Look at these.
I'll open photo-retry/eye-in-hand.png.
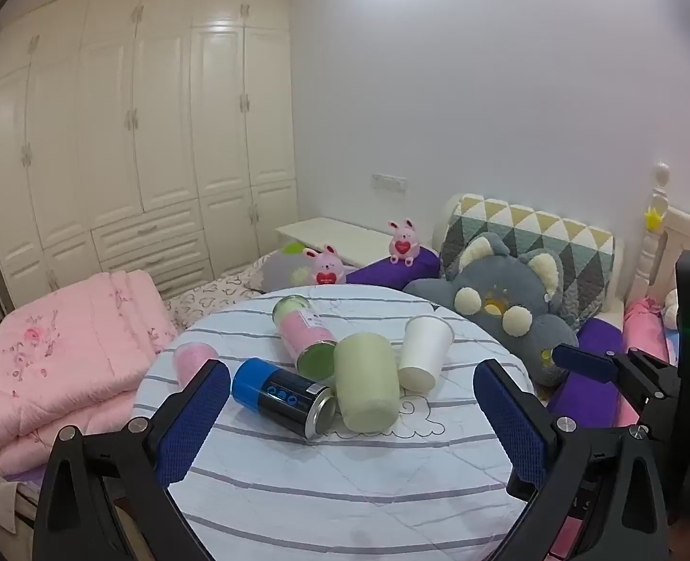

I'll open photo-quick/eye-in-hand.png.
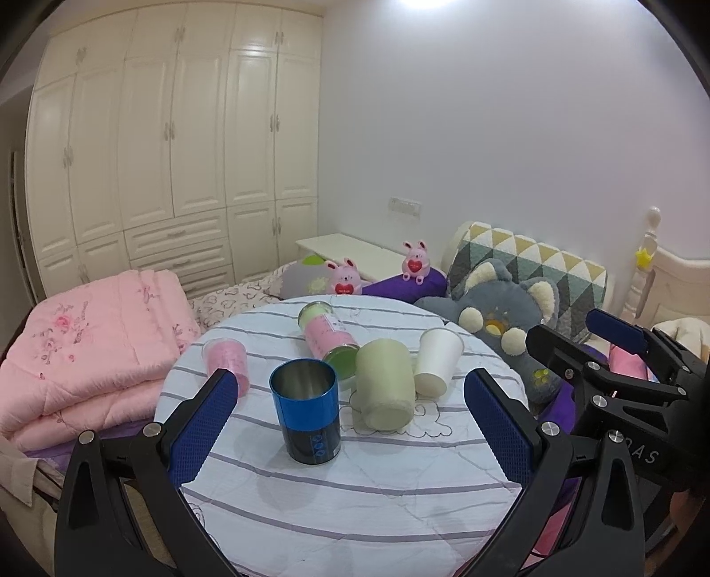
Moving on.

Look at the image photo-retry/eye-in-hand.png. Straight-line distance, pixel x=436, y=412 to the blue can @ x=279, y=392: 18.7 cm.
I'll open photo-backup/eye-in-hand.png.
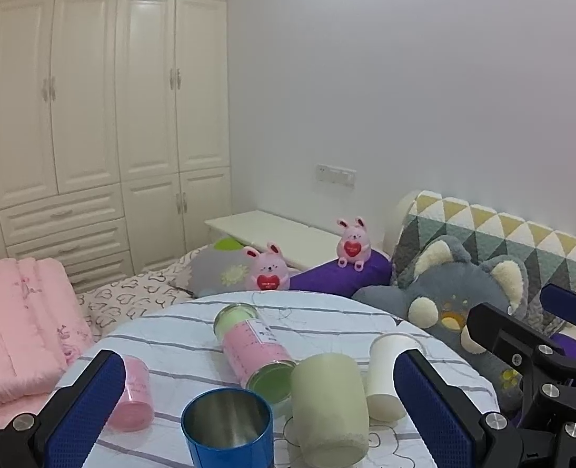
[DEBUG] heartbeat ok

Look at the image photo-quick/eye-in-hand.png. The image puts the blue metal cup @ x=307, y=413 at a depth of 22.8 cm.
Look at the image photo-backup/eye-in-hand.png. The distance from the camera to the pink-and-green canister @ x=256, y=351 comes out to 33.9 cm.
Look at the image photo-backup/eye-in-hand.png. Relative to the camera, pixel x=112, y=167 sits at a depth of 171.5 cm.
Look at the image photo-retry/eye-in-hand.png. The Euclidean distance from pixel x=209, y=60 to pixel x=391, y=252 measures 179.4 cm.
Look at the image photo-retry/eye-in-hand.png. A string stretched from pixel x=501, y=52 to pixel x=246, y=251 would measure 205.6 cm.
